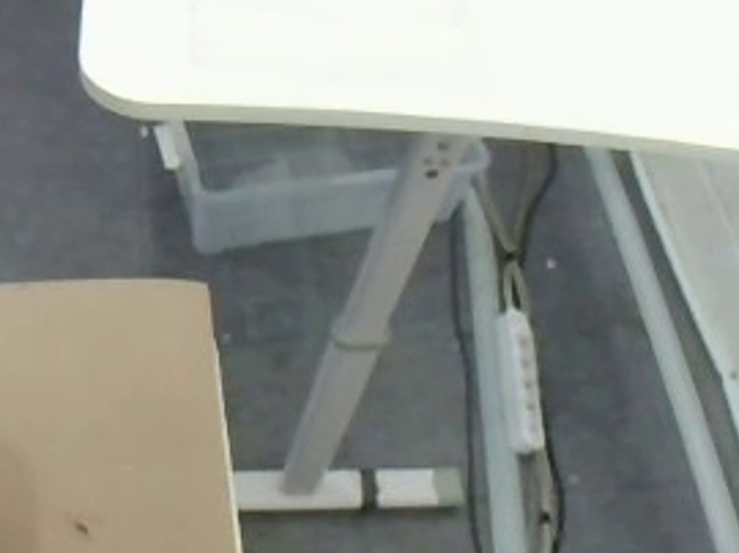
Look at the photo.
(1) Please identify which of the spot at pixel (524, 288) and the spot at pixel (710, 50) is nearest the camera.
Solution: The spot at pixel (710, 50).
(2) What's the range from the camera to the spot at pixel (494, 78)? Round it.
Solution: 0.7m.
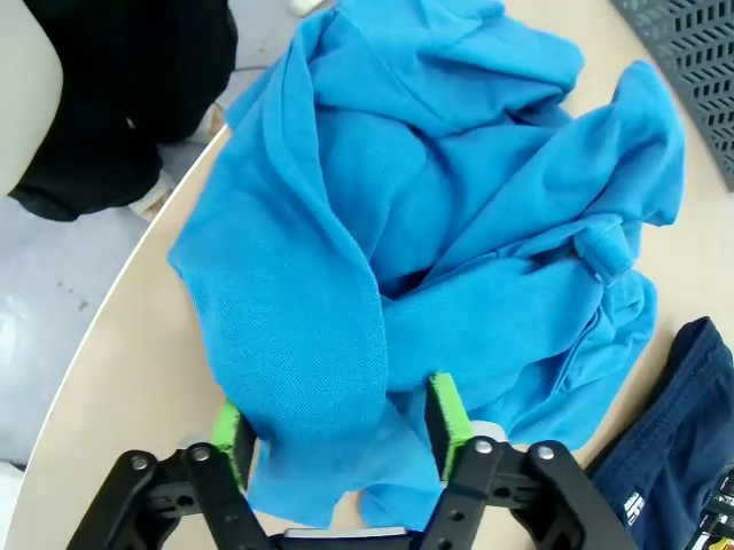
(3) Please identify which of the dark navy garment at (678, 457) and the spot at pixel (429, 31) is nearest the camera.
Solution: The spot at pixel (429, 31).
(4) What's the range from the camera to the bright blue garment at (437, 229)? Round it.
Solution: 0.2m.
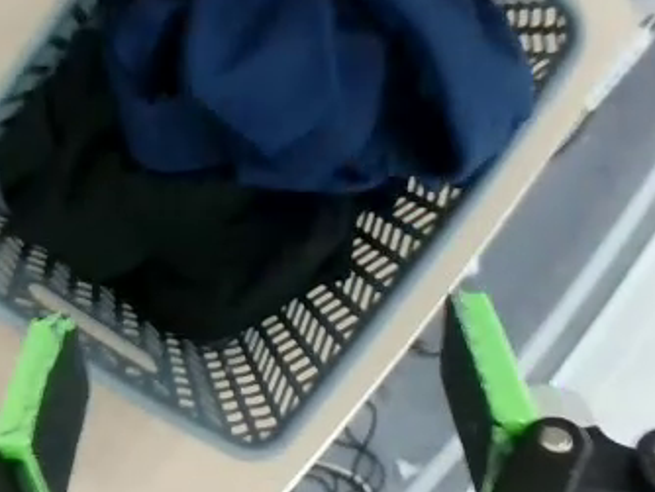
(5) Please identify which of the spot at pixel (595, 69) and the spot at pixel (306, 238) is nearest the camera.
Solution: The spot at pixel (306, 238).
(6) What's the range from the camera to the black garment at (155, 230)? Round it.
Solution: 0.4m.
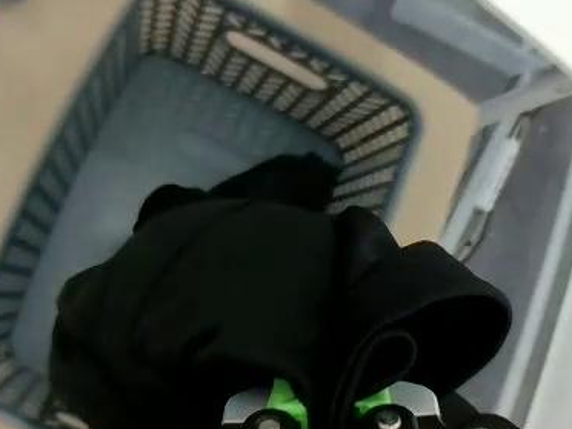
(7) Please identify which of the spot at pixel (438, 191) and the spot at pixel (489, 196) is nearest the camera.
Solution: The spot at pixel (438, 191).
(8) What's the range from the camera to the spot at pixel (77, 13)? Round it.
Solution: 0.4m.
